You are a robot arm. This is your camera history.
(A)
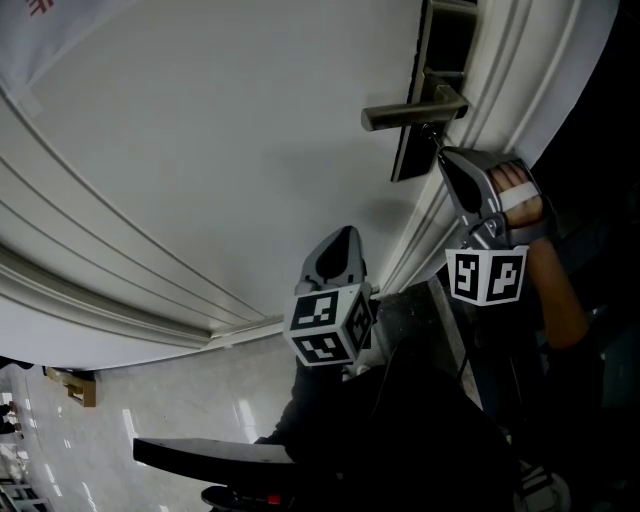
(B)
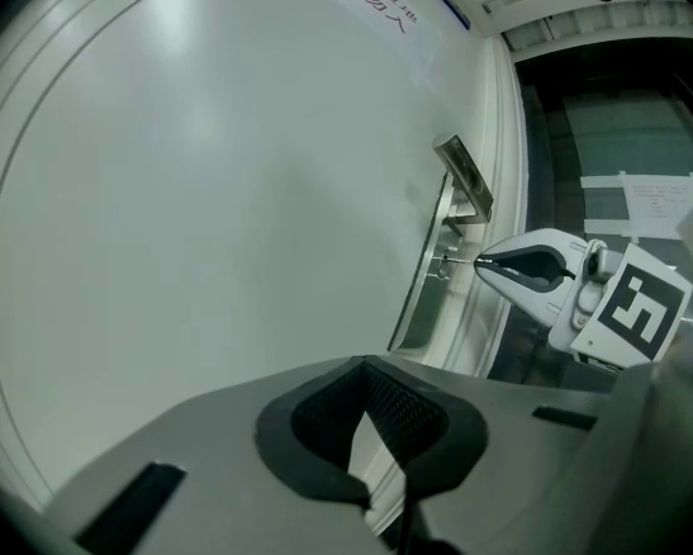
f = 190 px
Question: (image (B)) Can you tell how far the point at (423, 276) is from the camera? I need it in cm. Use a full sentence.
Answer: From where the picture was taken, the point at (423, 276) is about 22.1 cm away.

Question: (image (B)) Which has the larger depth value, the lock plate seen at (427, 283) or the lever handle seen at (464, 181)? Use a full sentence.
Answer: Depth comparison of the lock plate seen at (427, 283) and the lever handle seen at (464, 181): the farther is the lock plate.

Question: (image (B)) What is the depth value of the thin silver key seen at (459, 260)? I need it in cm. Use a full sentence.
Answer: The thin silver key seen at (459, 260) lies at roughly 24.7 cm from the camera.

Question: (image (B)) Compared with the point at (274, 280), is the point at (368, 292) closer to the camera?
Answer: No.

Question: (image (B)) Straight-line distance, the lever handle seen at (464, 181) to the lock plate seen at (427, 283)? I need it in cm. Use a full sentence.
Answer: distance from the lever handle seen at (464, 181) to the lock plate seen at (427, 283) is roughly 12.5 cm

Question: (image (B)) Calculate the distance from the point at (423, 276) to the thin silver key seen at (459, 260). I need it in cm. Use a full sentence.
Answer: As the crow flies, the point at (423, 276) to the thin silver key seen at (459, 260) is 7.7 cm.

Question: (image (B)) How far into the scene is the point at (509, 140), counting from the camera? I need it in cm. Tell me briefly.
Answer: The point at (509, 140) is at a depth of 27.4 cm.

